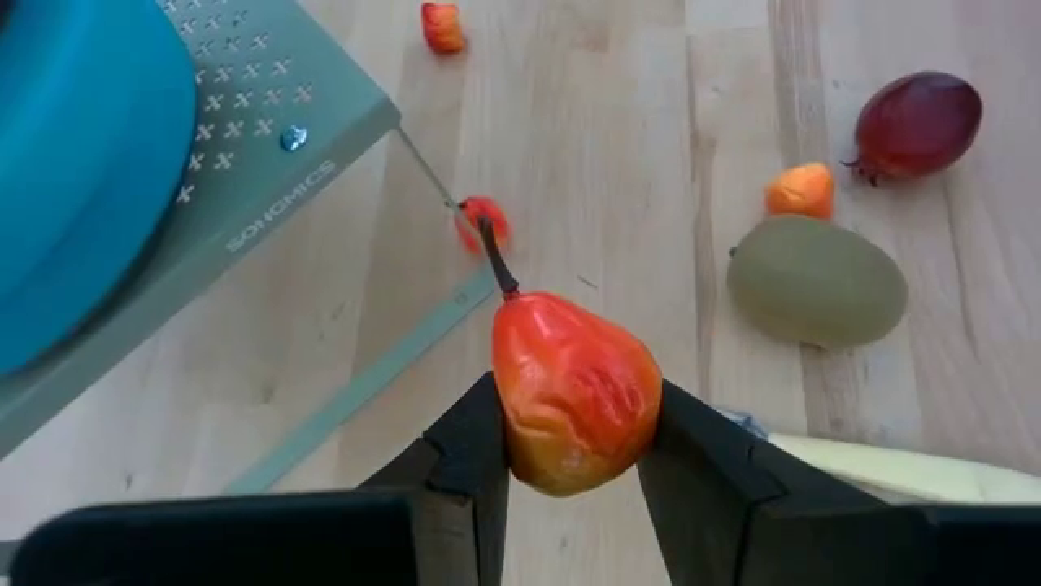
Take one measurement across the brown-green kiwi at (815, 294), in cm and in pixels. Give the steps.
Actual size ≈ 5.3 cm
Opposite edges: (805, 342), (831, 223)
Size in pixels = √((831 − 805)² + (342 − 223)²) = 122 px
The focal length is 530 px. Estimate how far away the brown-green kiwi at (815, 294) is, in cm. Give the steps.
Depth = focal length × actual size / size in pixels = 530 × 5.3 / 122 = 23.0 cm
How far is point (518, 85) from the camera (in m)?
0.336
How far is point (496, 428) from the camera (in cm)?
7.8
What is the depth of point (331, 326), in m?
0.309
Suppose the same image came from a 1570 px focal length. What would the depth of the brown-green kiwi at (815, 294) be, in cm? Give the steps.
Depth = focal length × actual size / size in pixels = 1570 × 5.3 / 122 = 68.2 cm
